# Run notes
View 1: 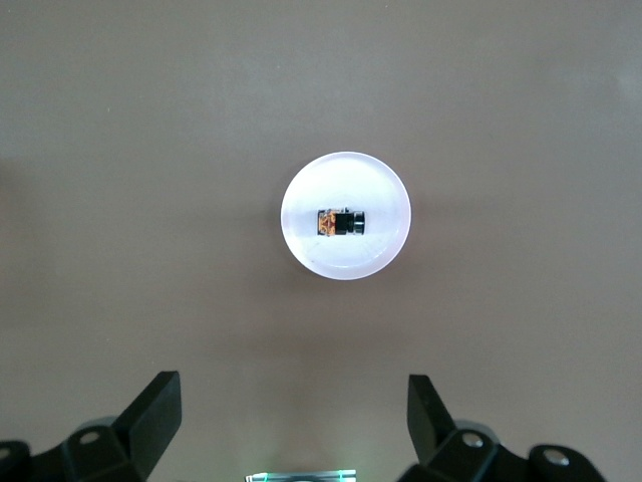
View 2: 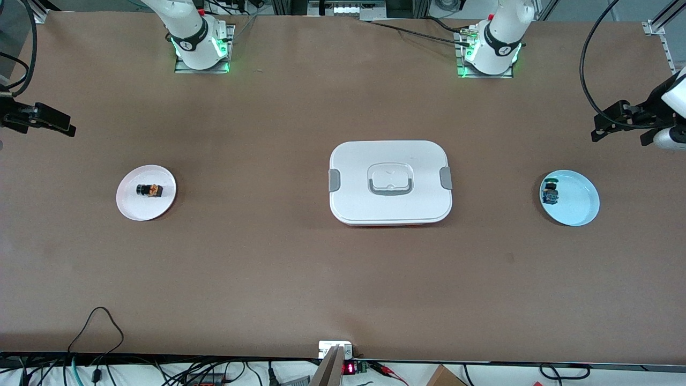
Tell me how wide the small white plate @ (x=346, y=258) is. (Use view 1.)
Approx. 0.185 meters

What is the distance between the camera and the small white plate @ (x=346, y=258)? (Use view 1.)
Approx. 0.586 meters

